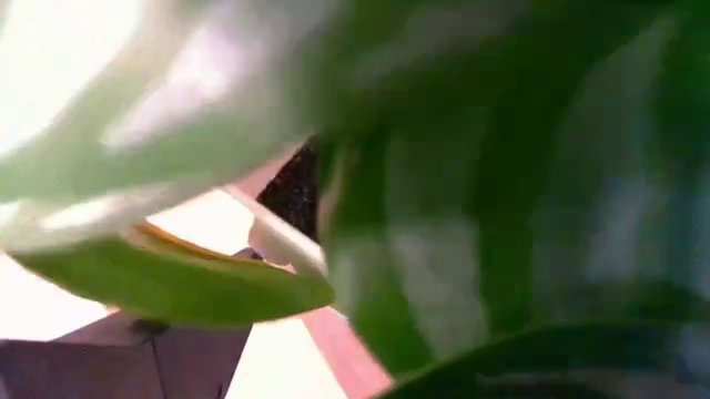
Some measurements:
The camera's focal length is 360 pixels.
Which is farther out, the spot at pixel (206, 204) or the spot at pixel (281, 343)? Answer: The spot at pixel (206, 204).
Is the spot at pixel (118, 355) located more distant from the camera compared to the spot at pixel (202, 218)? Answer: No.
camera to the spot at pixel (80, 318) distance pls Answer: 4.5 in.
